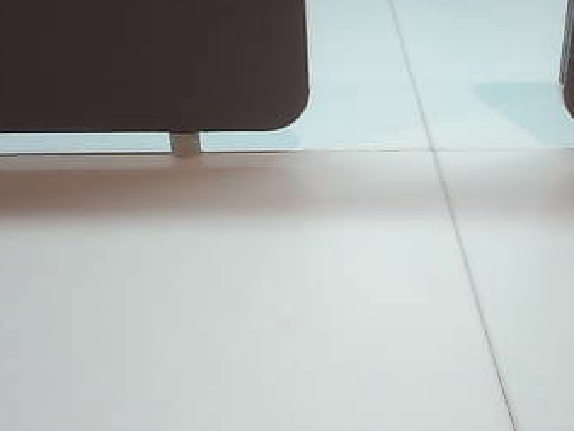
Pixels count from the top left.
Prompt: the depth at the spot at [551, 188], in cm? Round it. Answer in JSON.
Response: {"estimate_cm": 55}

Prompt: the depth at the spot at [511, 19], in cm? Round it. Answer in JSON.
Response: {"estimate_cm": 105}

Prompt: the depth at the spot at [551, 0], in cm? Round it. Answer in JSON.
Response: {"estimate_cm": 115}

